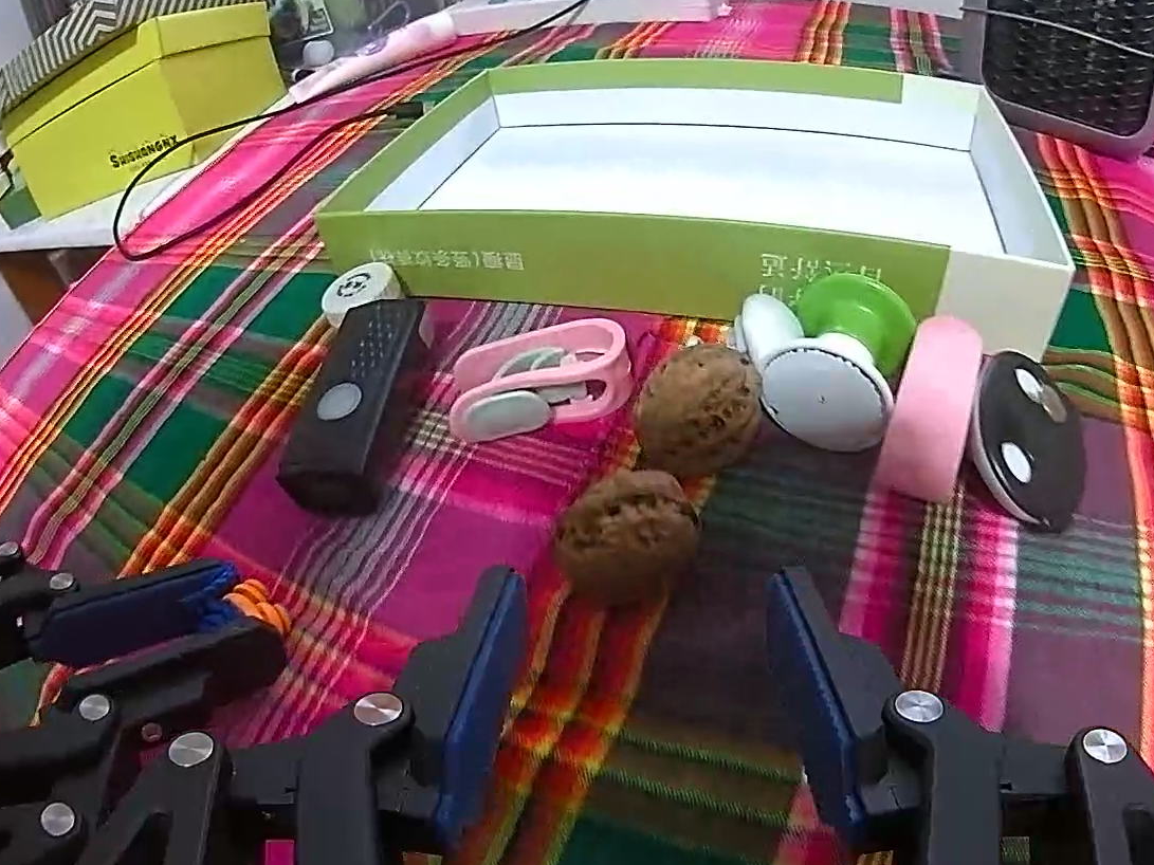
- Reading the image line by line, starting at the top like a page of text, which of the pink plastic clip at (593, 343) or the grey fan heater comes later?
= the pink plastic clip
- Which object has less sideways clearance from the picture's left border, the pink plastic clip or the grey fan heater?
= the pink plastic clip
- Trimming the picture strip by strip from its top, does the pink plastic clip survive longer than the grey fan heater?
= yes
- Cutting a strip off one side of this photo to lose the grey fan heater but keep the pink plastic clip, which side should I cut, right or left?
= right
